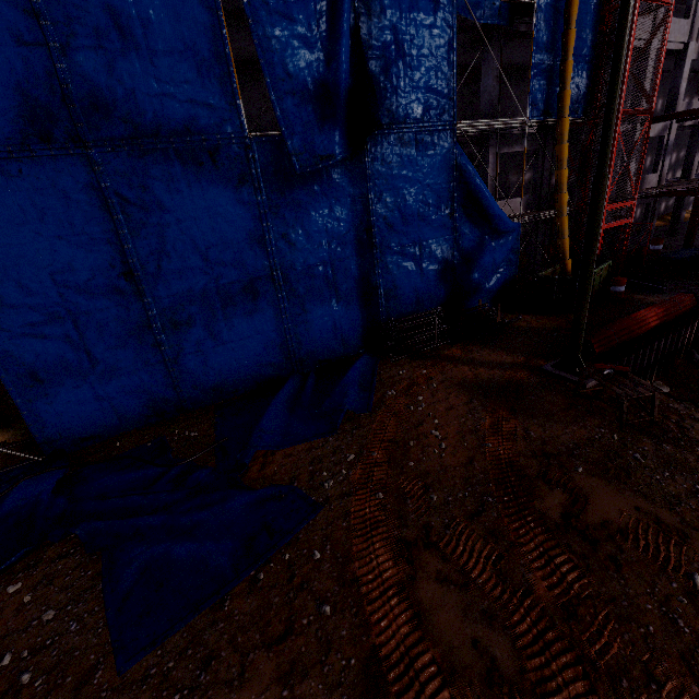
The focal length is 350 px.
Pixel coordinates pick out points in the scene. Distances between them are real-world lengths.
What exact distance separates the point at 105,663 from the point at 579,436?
34.0 feet

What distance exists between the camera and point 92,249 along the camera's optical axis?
9445 millimetres

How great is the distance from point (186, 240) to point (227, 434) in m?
5.90

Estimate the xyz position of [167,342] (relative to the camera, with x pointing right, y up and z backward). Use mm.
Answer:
(-5736, 224, -11023)

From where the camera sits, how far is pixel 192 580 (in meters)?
6.46

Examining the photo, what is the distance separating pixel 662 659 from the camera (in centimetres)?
468

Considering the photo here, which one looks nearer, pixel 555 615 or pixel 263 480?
pixel 555 615

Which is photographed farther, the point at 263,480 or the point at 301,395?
the point at 301,395

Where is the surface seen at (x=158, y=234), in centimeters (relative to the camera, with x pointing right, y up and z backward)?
(-547, 331, -1003)

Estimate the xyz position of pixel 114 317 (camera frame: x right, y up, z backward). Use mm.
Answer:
(-6840, 936, -10156)

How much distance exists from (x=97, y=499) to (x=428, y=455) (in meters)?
8.15

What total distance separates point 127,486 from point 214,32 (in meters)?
12.0

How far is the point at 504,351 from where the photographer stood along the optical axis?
13266 mm

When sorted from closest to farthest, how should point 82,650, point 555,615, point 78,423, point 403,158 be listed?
1. point 555,615
2. point 82,650
3. point 78,423
4. point 403,158

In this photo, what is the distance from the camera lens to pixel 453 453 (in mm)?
8625

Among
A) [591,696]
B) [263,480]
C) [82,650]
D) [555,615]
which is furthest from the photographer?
[263,480]

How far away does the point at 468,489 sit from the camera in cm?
758

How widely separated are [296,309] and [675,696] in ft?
38.5

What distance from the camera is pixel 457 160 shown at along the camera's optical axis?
13734mm

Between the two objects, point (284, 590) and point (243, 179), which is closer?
point (284, 590)

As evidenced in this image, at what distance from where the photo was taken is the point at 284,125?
10.3 m

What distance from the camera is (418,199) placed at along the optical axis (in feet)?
44.5

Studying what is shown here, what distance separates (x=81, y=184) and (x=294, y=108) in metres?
6.10
